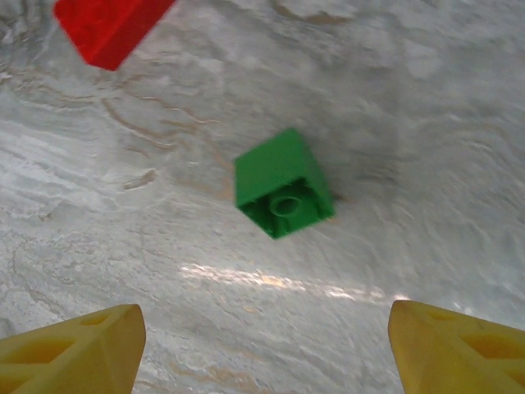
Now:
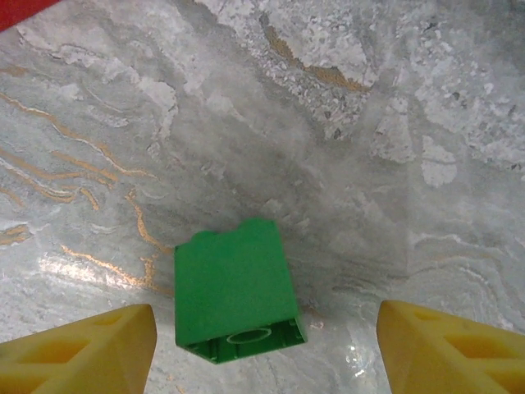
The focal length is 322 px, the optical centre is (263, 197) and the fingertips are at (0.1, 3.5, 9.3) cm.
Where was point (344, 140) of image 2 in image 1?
[341, 62]
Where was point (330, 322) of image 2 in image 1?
[359, 206]
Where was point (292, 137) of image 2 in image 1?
[302, 70]
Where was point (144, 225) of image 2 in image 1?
[218, 155]
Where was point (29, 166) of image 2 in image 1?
[150, 132]
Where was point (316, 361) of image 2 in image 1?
[354, 239]
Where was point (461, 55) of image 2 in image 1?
out of view
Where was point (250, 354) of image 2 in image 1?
[296, 228]
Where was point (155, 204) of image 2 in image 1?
[222, 140]
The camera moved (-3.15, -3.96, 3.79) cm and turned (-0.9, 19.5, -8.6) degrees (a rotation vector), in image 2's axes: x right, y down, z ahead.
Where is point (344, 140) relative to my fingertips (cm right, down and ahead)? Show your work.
In image 1: (341, 62)
Lens distortion: small
Without the rotation = (341, 62) rotated by (0.9, -19.5, 8.6) degrees = (249, 65)
Parallax in x = 249 - 344 = -95 px
Pixels from centre = 249 - 263 = -14 px
Depth = (focal length * move right - pixels from centre * move ahead) / parallax = (322 * (-3.15) - (-14) * 3.79) / (-95) = (-1014.3 - (-53.06)) / (-95) = -961.24 / (-95) = 10.1 cm
Right of the camera = (x - centre x) * depth / focal length = (344 - 263) * 10.1 / 322 = 2.5 cm
Down from the camera = (y - centre y) * depth / focal length = (140 - 197) * 10.1 / 322 = -1.8 cm
From the fingertips = (right, down, depth) - fingertips = (2.5, -1.8, 10.1) - (0.1, 3.5, 9.3) = (2.4, -5.3, 0.8) cm
Would closing now pinch that exact spot? no
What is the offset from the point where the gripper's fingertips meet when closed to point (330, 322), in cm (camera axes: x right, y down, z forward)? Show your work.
In image 1: (359, 206)
Lens distortion: small
Without the rotation = (359, 206) rotated by (0.9, -19.5, 8.6) degrees = (245, 206)
Parallax in y = 206 - 322 = -116 px
Pixels from centre = 206 - 197 = 9 px
Depth = (focal length * move down - pixels from centre * move ahead) / parallax = (322 * (-3.96) - 9 * 3.79) / (-116) = (-1275.12 - 34.11) / (-116) = -1309.23 / (-116) = 11.3 cm
Right of the camera = (x - centre x) * depth / focal length = (330 - 263) * 11.3 / 322 = 2.4 cm
Down from the camera = (y - centre y) * depth / focal length = (322 - 197) * 11.3 / 322 = 4.4 cm
From the fingertips = (right, down, depth) - fingertips = (2.4, 4.4, 11.3) - (0.1, 3.5, 9.3) = (2.3, 0.9, 2.0) cm
Would closing now pinch that exact spot? maybe
